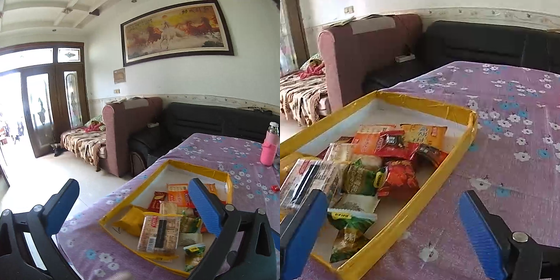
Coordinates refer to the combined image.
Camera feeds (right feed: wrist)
Estimate, in the real 3D scene, the distance from pixel (365, 61) to pixel (549, 31). Answer in feet. Roughly is fine. Leave out the unit.
=> 4
Is it the case that pixel (502, 149) is closer to the camera than pixel (444, 26)?
=> yes
What distance is there between pixel (352, 159) and pixel (322, 95)? Answer in feet. Roughly is fine. Leave out the unit.
=> 5
Estimate the camera's range to pixel (549, 31). Answer in feet. Roughly is fine. Leave out the unit.
=> 4
Can you measure pixel (502, 149) to pixel (444, 26)? Answer in feet. Roughly is fine. Leave out the unit.
=> 5
Is it pixel (352, 159) or pixel (365, 61) that's farther from the camera?
=> pixel (365, 61)
Let me know the depth of pixel (322, 95). Answer in feet. Roughly is fine. Leave out the unit.
=> 5
